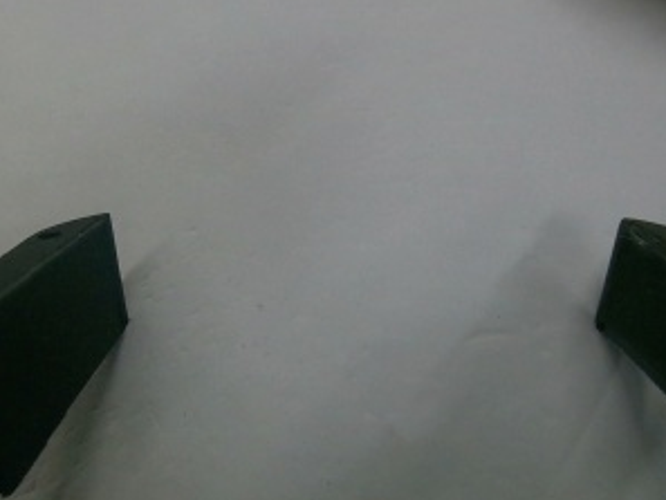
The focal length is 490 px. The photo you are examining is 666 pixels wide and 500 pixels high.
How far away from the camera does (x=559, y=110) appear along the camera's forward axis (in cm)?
12.0

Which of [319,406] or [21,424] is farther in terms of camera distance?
[319,406]

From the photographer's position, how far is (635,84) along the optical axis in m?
0.12

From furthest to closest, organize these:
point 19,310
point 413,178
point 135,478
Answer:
point 413,178 > point 135,478 > point 19,310

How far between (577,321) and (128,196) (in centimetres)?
9.8

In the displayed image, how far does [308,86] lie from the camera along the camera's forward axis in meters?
0.12

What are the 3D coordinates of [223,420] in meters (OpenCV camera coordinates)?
(-0.020, 0.031, 0.089)

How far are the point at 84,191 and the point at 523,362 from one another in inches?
3.90

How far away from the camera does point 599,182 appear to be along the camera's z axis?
0.11m

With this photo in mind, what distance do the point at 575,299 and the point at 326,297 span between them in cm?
5.1

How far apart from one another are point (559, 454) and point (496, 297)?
3.1 cm

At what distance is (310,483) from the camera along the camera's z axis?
85mm

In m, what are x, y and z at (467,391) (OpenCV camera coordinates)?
(0.025, 0.027, 0.092)

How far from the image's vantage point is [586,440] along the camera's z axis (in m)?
0.09

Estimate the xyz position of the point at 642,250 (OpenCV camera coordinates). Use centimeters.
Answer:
(4.8, 0.0, 7.5)

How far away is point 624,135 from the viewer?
118mm

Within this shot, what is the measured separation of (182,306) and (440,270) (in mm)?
53

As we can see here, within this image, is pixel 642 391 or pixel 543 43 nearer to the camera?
pixel 642 391

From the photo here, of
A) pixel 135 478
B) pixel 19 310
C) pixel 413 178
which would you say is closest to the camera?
pixel 19 310

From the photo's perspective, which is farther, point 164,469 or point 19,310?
point 164,469

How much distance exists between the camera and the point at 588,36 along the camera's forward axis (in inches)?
5.17

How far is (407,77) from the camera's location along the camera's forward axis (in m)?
0.12
